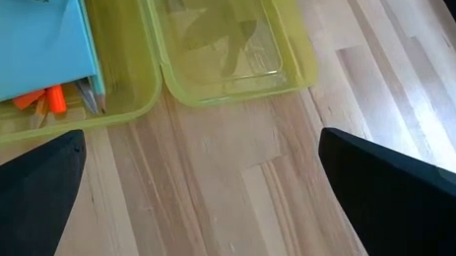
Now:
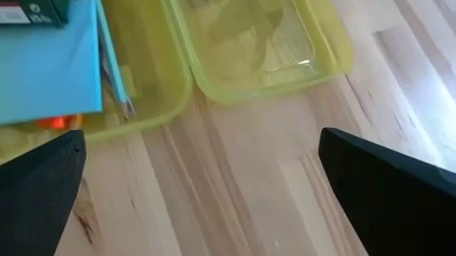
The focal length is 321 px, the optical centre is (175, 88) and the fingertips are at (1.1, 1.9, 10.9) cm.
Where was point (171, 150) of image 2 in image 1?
[136, 149]
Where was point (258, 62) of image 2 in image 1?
[228, 69]
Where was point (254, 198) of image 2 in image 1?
[214, 201]
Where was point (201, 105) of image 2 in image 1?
[169, 106]
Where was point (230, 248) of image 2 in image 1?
[188, 250]
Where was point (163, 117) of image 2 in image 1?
[131, 114]
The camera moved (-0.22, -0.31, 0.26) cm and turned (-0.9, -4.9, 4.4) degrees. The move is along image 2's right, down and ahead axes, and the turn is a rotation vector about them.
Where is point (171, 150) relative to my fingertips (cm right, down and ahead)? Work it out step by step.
Match in image 1: (136, 149)
Lens distortion: small
With the camera's turn undone = (136, 149) rotated by (0.9, 4.9, -4.4) degrees = (168, 145)
Shift in y = 145 - 150 = -5 px, too small to triangulate
Depth by eye ≈ 22.4 cm
Right of the camera = (x - centre x) × depth / focal length = (171 - 175) × 22.4 / 321 = -0.3 cm
Down from the camera = (y - centre y) × depth / focal length = (150 - 88) × 22.4 / 321 = 4.3 cm
Offset = (right, down, depth) - fingertips = (-0.3, 4.3, 22.4) - (1.1, 1.9, 10.9) = (-1.4, 2.4, 11.5) cm
Would the fingertips close on that exact spot? no
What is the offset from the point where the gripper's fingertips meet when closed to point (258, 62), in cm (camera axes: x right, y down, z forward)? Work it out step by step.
Match in image 1: (228, 69)
Lens distortion: small
With the camera's turn undone = (228, 69) rotated by (0.9, 4.9, -4.4) degrees = (255, 58)
Shift in y = 58 - 62 = -4 px, too small to triangulate
Depth by eye ≈ 25.7 cm
Right of the camera = (x - centre x) × depth / focal length = (258 - 175) × 25.7 / 321 = 6.6 cm
Down from the camera = (y - centre y) × depth / focal length = (62 - 88) × 25.7 / 321 = -2.1 cm
Offset = (right, down, depth) - fingertips = (6.6, -2.1, 25.7) - (1.1, 1.9, 10.9) = (5.5, -4.0, 14.8) cm
Would the fingertips close on that exact spot? no
